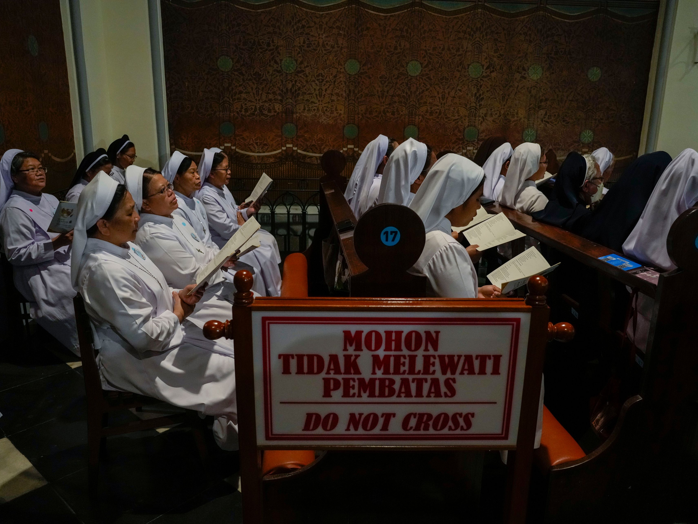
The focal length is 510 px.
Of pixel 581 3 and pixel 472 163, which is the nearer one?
pixel 472 163

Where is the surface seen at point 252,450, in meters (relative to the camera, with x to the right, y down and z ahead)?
(-0.27, 0.53, 1.45)

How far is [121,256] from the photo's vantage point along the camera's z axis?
223 cm

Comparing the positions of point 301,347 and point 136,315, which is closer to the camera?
point 301,347

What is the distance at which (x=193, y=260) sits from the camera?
2.99 m

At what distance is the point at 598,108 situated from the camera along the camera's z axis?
7.27 m

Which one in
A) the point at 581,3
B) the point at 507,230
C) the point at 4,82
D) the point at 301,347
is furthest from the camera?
the point at 581,3

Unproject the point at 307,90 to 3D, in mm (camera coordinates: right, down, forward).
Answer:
(-555, -2276, 6853)

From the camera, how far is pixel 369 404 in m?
1.41

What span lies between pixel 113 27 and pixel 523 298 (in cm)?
640

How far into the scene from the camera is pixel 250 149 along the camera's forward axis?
22.7 ft

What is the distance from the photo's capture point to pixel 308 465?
62.4 inches

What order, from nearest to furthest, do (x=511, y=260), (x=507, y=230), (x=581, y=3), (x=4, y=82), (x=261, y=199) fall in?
(x=511, y=260) → (x=507, y=230) → (x=4, y=82) → (x=261, y=199) → (x=581, y=3)

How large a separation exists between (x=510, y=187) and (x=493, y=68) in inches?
120

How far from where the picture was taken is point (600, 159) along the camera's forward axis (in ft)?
20.2

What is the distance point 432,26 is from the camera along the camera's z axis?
684 cm

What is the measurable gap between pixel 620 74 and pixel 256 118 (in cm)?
507

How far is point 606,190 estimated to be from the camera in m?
5.78

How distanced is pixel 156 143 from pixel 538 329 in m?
6.13

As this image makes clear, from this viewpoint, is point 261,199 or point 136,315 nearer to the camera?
point 136,315

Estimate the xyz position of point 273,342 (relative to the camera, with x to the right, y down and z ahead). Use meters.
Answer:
(-0.20, 0.21, 1.35)

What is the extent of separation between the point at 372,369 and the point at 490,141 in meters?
5.85

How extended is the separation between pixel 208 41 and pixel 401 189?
454 centimetres
